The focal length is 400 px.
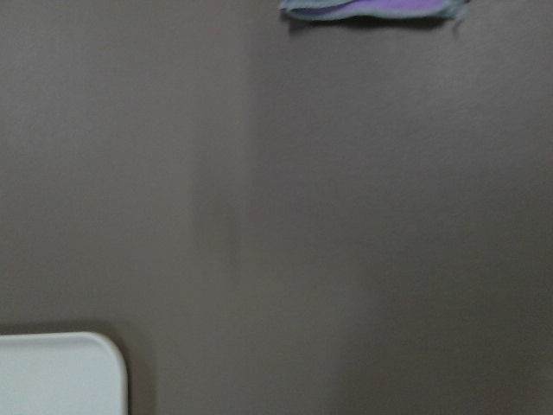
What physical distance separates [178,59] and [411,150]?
0.640 ft

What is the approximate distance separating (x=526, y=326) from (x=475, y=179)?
86mm

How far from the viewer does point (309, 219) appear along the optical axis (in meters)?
0.267

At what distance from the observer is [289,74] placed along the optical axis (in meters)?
0.286

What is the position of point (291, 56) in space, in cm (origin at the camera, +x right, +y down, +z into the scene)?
(1.0, -10.7, 28.7)

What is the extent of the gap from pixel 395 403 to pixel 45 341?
265 millimetres

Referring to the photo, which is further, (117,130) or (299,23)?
(117,130)

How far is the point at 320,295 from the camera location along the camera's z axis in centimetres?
25.7

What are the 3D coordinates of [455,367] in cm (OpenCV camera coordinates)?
(10.2, 9.2, 22.7)

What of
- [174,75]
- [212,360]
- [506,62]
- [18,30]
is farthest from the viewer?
[18,30]

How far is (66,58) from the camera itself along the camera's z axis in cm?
35.8

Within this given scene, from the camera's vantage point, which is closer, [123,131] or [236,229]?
[236,229]

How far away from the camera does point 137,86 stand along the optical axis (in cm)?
32.8

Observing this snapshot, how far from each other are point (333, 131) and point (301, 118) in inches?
0.99

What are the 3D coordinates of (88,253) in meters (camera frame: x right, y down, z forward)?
(-0.152, 0.038, 0.321)

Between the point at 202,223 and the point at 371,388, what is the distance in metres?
0.156

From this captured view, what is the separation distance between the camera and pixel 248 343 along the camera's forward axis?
269mm

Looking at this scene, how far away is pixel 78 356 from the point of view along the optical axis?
0.304 metres

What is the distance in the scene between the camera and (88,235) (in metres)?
0.324

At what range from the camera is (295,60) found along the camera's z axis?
0.286m

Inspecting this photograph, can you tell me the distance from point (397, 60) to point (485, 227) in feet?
0.391

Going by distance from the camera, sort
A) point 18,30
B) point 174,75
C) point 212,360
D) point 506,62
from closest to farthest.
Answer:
point 506,62 → point 212,360 → point 174,75 → point 18,30

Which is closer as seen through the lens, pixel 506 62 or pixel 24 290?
pixel 506 62
